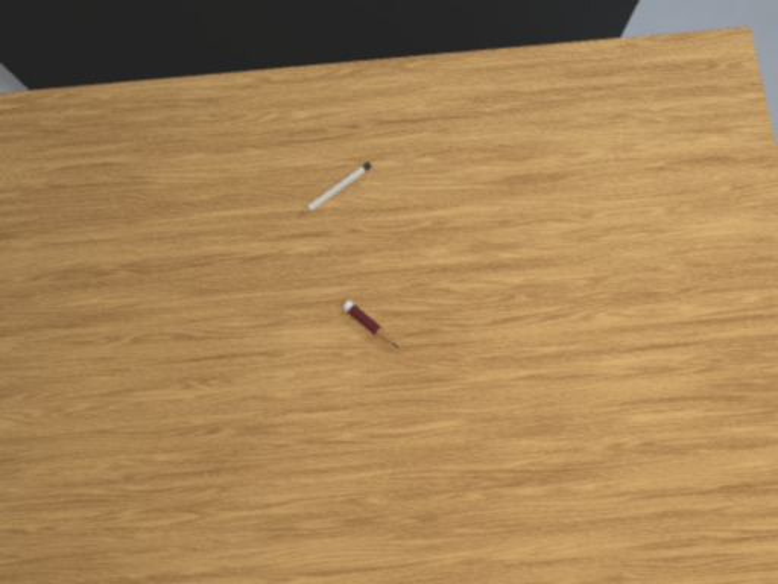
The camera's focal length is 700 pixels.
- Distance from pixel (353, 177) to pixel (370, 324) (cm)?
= 21.2
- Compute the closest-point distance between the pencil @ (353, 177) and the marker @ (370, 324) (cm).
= 13.9
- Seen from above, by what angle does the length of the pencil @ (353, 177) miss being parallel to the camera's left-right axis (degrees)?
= 37
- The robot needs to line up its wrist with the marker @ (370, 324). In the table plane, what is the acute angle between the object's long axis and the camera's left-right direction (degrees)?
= 40
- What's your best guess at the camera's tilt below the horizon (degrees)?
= 77
